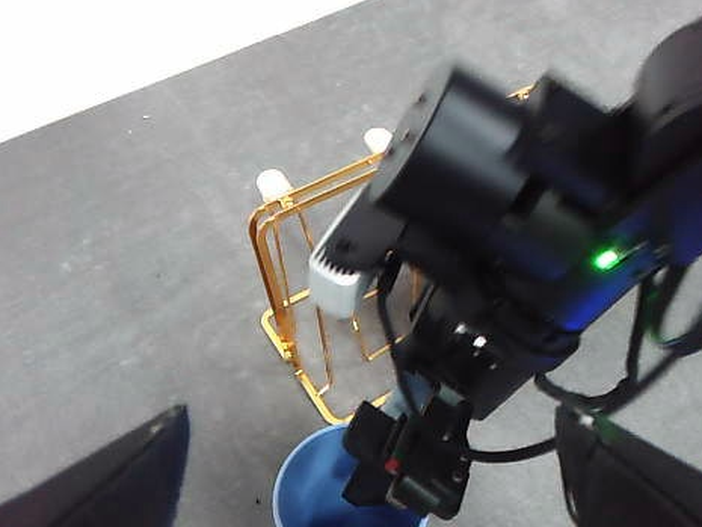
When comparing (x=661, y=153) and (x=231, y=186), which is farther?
(x=231, y=186)

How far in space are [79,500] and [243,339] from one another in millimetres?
480

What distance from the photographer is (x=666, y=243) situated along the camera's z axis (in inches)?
9.24

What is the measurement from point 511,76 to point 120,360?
0.511 meters

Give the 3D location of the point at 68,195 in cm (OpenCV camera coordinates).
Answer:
(-28.4, -6.8, 70.5)

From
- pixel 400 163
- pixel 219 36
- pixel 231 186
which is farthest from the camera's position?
pixel 219 36

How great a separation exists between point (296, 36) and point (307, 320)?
43.5 centimetres

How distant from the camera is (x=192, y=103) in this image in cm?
78.7

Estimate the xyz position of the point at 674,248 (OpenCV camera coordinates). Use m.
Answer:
(0.112, -0.005, 0.236)

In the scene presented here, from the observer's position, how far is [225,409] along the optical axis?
525 mm

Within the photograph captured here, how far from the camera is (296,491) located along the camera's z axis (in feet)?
1.259

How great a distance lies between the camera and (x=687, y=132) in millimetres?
204

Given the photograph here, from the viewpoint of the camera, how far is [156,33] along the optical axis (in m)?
0.778

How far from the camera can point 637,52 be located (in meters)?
0.778

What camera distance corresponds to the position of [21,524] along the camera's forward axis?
0.282ft

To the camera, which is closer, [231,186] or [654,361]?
[654,361]

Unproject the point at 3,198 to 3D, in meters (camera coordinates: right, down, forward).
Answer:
(-0.350, -0.065, 0.710)

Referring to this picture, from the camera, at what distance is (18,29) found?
69.8 centimetres

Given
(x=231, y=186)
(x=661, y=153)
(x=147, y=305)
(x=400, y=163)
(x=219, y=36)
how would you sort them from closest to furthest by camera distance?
(x=661, y=153), (x=400, y=163), (x=147, y=305), (x=231, y=186), (x=219, y=36)

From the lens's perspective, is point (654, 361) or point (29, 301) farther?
point (29, 301)

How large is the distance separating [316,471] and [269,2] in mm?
616

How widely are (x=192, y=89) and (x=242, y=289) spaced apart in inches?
12.25

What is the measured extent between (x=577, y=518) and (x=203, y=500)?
0.406 m
